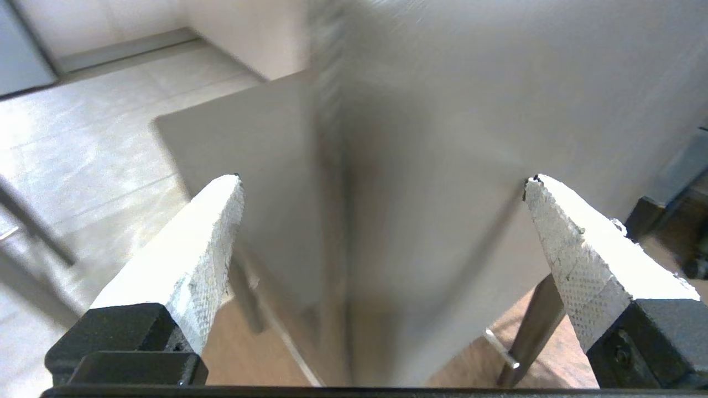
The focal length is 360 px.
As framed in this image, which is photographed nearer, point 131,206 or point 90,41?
point 131,206

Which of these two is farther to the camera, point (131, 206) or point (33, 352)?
point (131, 206)

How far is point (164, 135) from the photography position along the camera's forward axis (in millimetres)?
412

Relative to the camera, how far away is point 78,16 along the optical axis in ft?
5.699

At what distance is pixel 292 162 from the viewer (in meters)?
0.376

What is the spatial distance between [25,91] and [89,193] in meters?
0.994

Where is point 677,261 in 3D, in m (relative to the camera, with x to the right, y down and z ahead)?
(0.802, 0.144, 0.879)

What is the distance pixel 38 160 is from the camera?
4.374 ft

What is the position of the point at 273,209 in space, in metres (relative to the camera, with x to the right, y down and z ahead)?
(-0.074, 0.005, 0.327)

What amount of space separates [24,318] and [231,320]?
0.496m

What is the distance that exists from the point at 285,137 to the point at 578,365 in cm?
80.3

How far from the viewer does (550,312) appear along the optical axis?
0.480m

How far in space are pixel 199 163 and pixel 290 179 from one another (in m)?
0.100

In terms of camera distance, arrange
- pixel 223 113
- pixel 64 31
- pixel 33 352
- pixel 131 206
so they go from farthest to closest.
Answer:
pixel 64 31
pixel 131 206
pixel 33 352
pixel 223 113

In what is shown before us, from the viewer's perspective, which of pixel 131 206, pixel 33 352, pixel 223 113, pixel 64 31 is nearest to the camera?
pixel 223 113

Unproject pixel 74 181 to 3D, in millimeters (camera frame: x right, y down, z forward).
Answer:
(-984, -78, 1247)

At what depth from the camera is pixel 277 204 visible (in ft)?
1.089

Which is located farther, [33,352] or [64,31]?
[64,31]

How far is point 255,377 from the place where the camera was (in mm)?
761

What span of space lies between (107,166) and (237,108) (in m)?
1.149

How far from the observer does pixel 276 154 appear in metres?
0.387

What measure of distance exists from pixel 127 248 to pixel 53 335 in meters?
0.273

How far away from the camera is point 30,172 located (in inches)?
50.47
